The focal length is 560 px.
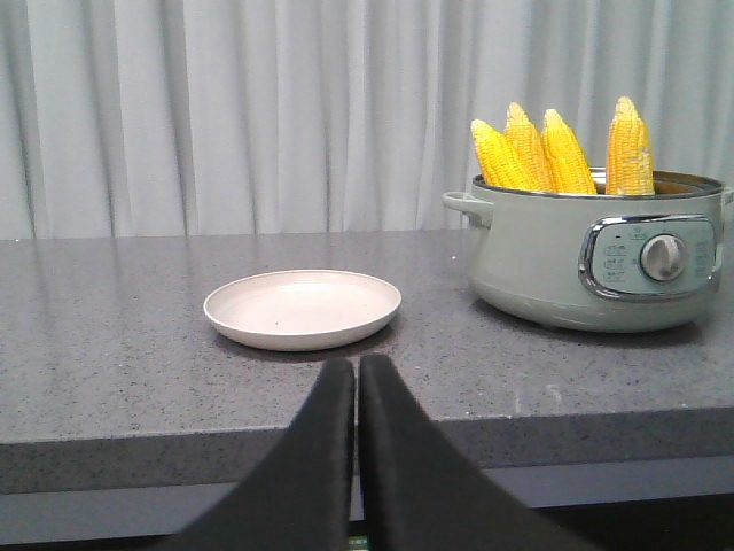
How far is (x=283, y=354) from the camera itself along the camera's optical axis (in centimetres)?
49.7

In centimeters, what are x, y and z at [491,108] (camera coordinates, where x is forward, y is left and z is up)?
(96.3, -23.0, 24.0)

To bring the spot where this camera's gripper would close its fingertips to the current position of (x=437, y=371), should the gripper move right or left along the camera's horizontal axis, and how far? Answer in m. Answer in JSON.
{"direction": "right", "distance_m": 0.067}

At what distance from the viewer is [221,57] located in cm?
91.5

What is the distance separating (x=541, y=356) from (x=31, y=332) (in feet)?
1.585

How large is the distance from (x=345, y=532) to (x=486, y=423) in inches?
14.14

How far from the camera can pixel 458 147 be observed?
99.1 centimetres

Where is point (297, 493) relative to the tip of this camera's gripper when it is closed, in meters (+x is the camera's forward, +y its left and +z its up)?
(-0.051, 0.007, 0.001)

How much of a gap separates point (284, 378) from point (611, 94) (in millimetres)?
817

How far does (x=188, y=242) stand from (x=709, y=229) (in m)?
0.719

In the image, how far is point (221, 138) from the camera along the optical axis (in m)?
0.947

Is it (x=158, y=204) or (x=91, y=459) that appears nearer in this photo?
(x=91, y=459)

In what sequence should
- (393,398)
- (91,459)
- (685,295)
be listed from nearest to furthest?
(393,398) → (91,459) → (685,295)

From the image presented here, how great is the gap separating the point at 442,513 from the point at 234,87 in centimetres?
94.2

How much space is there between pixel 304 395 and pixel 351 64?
0.648 m

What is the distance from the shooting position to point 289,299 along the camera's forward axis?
61.2 cm

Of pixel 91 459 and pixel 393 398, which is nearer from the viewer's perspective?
pixel 393 398

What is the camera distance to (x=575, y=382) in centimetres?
44.2

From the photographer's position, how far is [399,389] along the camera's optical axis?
100 mm

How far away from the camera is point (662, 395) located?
42.2cm

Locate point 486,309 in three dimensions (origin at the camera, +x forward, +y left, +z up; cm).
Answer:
(60.0, -13.9, -6.2)

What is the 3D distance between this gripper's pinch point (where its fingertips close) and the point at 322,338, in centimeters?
36.1

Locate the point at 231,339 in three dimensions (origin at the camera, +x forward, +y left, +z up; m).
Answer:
(0.523, 0.114, -0.081)

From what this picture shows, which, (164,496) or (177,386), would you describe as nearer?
(164,496)

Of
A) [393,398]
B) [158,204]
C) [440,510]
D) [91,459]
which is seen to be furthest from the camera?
[158,204]

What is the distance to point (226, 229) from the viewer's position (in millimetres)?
988

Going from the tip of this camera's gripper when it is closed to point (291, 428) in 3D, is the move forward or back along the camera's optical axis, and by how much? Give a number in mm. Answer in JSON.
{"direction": "back", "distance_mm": 33}
